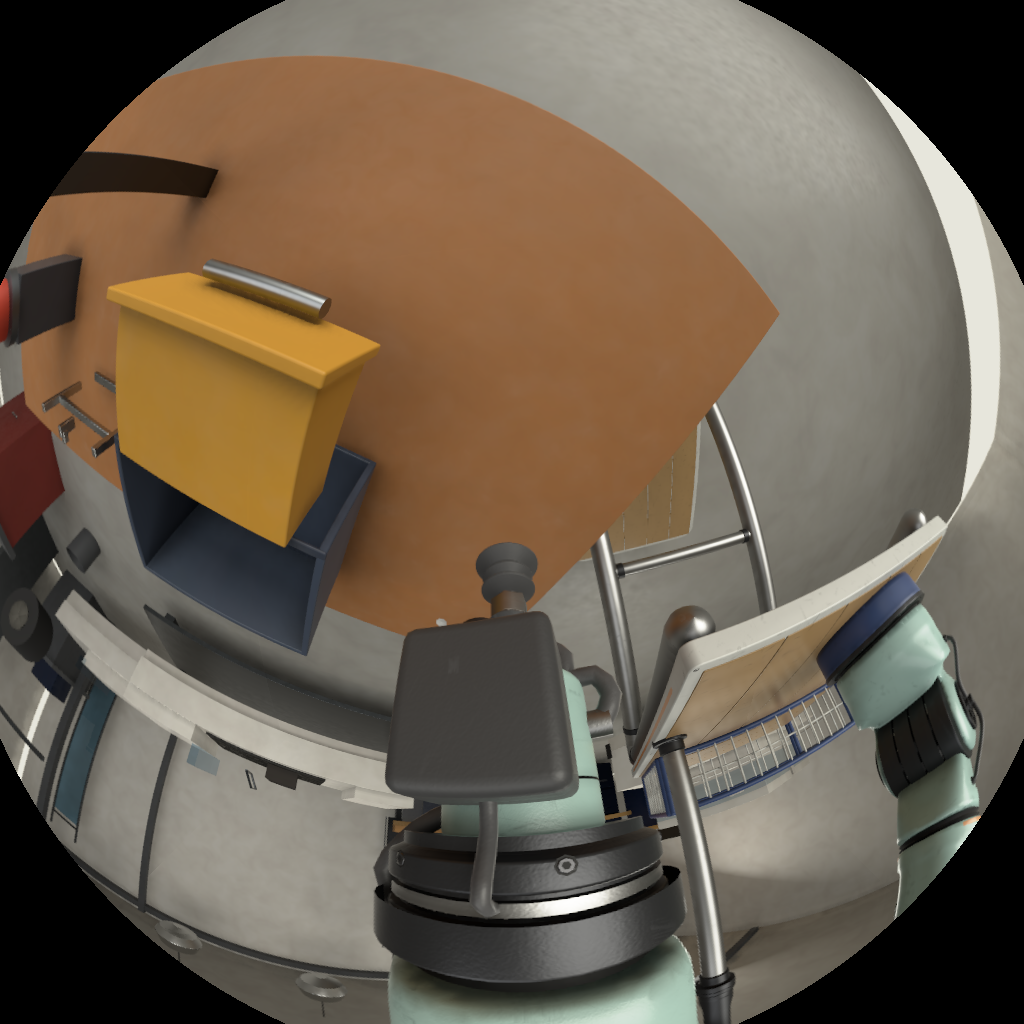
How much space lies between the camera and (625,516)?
117.8 centimetres

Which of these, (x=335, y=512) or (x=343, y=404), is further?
(x=335, y=512)

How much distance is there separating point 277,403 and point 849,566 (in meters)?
3.508

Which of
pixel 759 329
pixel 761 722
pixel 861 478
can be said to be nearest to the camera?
pixel 759 329

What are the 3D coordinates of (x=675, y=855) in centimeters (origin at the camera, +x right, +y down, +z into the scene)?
(301.2, 632.7, 332.8)

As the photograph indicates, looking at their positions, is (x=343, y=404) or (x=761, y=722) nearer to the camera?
(x=343, y=404)

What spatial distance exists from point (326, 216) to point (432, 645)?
14.26 inches

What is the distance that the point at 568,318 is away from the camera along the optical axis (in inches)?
10.80

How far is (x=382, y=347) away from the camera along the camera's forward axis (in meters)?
0.280

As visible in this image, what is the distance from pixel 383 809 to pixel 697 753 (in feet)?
19.459

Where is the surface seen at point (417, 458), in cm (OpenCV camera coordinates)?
(-10.2, -5.8, 35.3)

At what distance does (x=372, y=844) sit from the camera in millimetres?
3054

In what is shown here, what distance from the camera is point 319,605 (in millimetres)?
308

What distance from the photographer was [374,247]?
221 millimetres

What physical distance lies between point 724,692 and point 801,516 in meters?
1.868

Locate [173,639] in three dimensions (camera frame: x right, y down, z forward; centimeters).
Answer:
(-282.2, 106.3, 164.3)

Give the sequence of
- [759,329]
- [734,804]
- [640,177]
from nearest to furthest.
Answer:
[640,177] → [759,329] → [734,804]

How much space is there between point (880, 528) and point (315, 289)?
3.580 m

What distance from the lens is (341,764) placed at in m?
1.783

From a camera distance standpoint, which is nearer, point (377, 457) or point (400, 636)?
point (377, 457)

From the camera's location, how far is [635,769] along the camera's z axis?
21.79 inches

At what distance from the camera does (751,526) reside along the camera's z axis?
71.2cm

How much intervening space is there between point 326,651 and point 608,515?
7.434 ft
